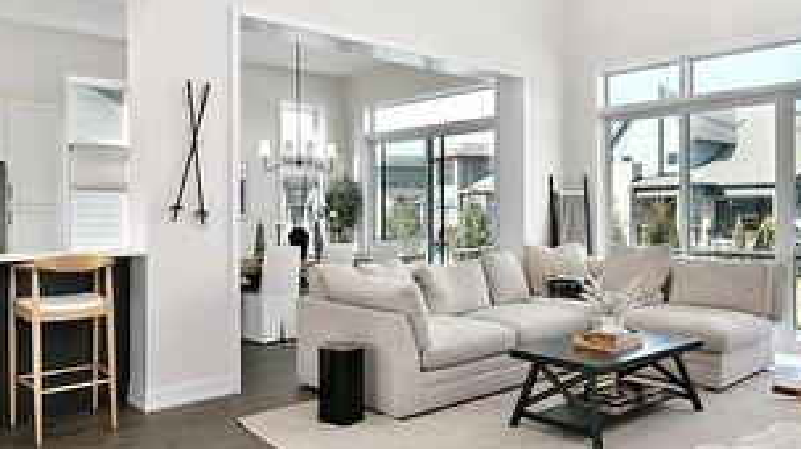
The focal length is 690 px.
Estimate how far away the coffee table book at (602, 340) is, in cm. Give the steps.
Endpoints: (573, 343), (641, 341)
Real span ≈ 38.4 cm
Span in pixels = sqrt((641 - 573)^2 + (343 - 341)^2) = 68 px
Distance from the camera = focal length * real span / span in pixels = 690 * 38.4 / 68 = 389.6 cm
